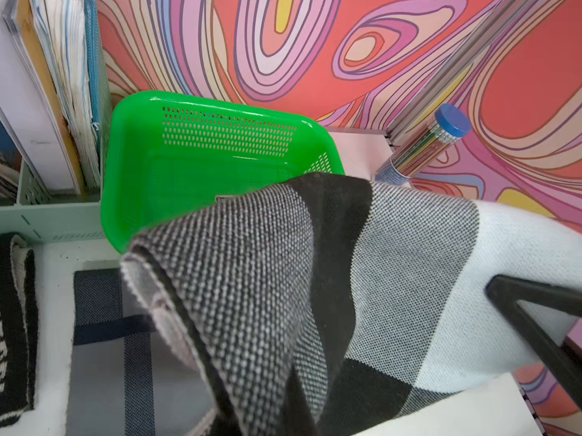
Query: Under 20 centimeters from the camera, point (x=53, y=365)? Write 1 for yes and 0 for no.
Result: 0
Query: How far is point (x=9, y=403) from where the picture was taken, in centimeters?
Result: Somewhere near 23.2 centimeters.
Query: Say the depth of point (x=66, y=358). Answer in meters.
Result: Its depth is about 0.292 meters.
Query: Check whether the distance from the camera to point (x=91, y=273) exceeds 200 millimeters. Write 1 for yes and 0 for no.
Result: 1
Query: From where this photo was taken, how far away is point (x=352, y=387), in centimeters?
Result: It's roughly 21.4 centimeters from the lens.
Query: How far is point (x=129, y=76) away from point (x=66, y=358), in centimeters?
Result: Approximately 42.4 centimeters.
